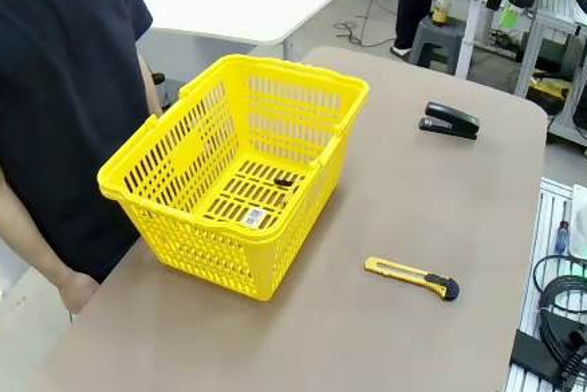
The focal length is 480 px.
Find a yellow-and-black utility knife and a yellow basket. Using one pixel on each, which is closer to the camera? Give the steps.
Yellow-and-black utility knife: pixel (446, 287), depth ≈ 69.2 cm
Yellow basket: pixel (225, 180), depth ≈ 81.7 cm
Compare the depths: 69.2 < 81.7
Closer: yellow-and-black utility knife
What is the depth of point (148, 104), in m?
0.83
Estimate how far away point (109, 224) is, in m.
0.84
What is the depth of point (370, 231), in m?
0.77
